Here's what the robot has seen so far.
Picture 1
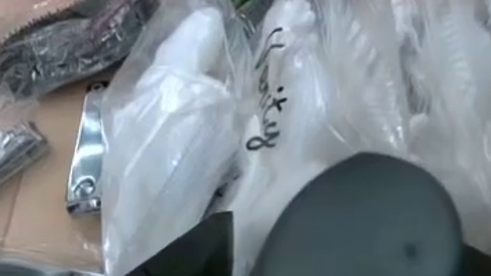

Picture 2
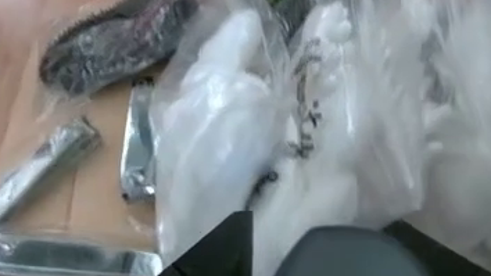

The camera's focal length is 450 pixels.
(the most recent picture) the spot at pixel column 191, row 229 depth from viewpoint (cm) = 13.9
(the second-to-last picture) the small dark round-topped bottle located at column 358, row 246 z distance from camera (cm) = 7.0
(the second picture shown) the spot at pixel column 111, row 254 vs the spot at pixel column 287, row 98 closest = spot at pixel column 287, row 98
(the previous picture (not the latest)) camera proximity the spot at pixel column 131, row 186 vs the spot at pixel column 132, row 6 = spot at pixel column 131, row 186
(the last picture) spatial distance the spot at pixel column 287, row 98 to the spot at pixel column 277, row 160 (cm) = 2.1
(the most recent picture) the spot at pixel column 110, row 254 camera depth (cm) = 18.0
